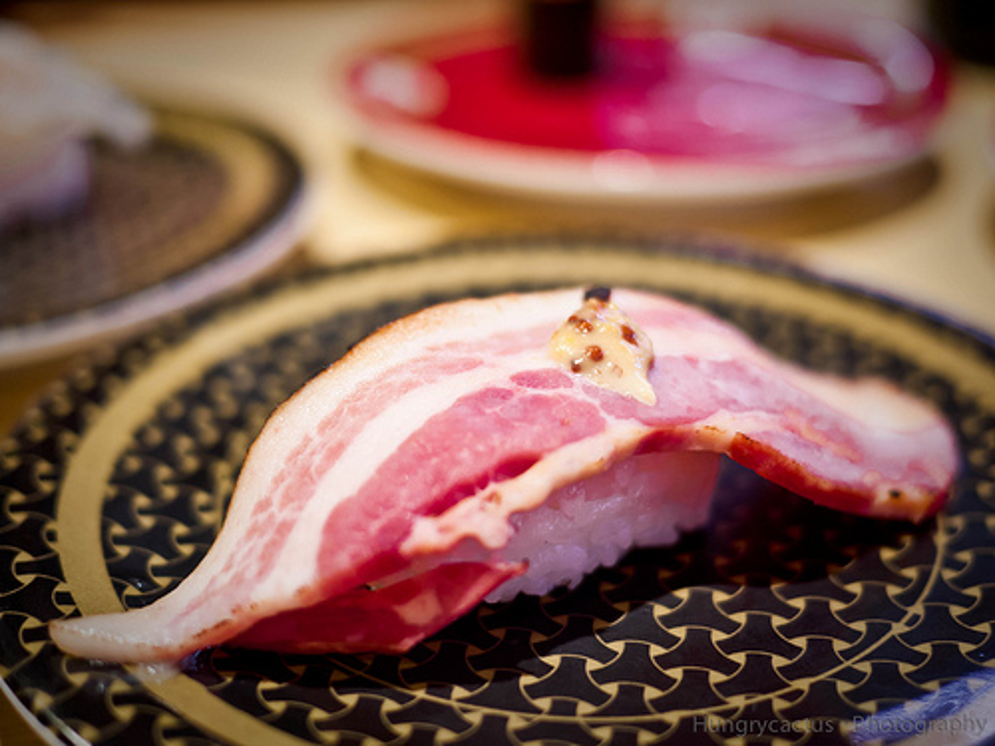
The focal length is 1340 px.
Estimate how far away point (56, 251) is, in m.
0.250
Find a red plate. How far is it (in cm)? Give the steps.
Location: (655, 106)
Edge pixels: (351, 112), (942, 100)
Size in the image = √((942 - 351)² + (112 - 100)²) = 591 px
Actual size ≈ 13.1 cm
Distance from the camera = focal length · actual size / size in the image = 1340 · 13.1 / 591 = 29.7 cm
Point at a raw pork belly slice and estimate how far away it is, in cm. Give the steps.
Location: (506, 464)
Edge pixels: (52, 631), (928, 408)
Size in the image = √((928 - 52)² + (631 - 408)²) = 904 px
Actual size ≈ 11.8 cm
Distance from the camera = focal length · actual size / size in the image = 1340 · 11.8 / 904 = 17.5 cm
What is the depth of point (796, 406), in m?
0.188
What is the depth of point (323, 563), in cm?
16.6
